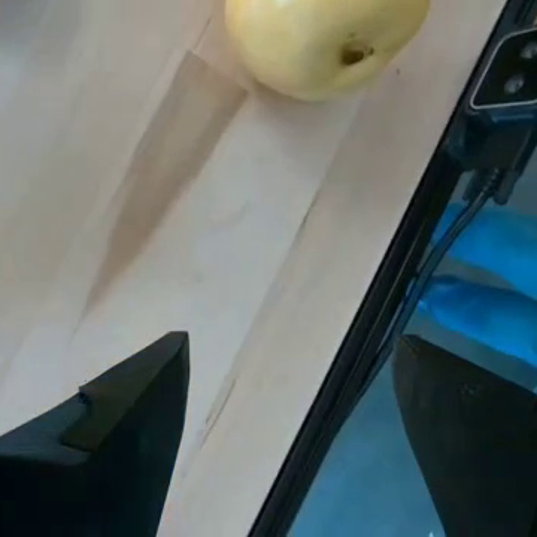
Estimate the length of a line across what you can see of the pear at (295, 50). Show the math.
Actual span ≈ 6.0 cm
Opposite edges: (234, 50), (400, 50)
Span in the image = 400 - 234 = 166 px
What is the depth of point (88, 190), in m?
0.191
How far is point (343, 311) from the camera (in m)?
0.243
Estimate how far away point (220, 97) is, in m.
0.204
